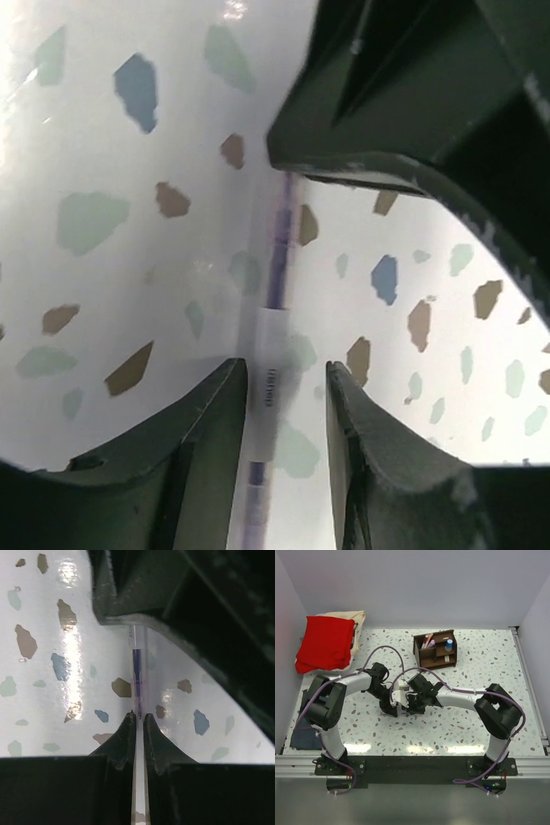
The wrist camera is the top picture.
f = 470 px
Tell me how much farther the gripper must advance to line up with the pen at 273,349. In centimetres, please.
Roughly 1.1 centimetres.
